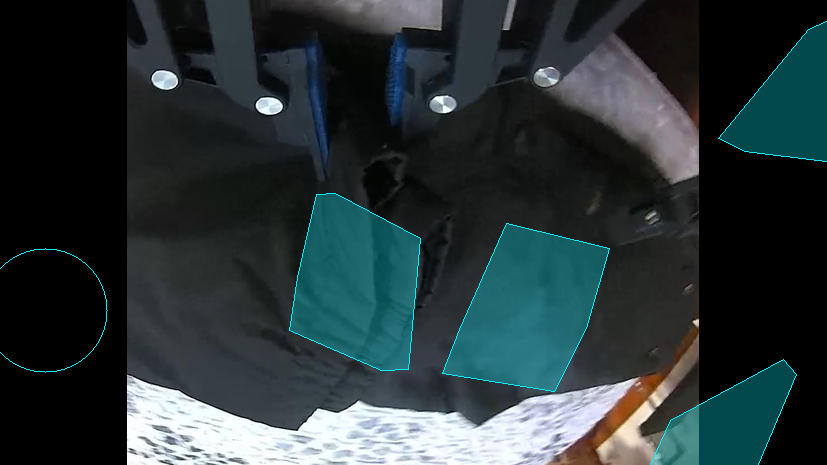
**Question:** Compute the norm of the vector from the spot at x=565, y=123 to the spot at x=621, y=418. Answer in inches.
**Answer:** About 92.5 inches

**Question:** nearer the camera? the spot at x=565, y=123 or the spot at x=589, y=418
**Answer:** The spot at x=565, y=123

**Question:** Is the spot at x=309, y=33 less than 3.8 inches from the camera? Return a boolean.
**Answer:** True

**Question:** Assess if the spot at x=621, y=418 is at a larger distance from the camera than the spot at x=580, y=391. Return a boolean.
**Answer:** True

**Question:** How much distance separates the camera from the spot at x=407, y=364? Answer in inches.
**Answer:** About 8.3 inches

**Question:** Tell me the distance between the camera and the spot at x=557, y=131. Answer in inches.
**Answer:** About 7.1 inches

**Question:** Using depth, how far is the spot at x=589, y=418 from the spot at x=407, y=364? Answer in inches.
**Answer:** About 20.3 inches

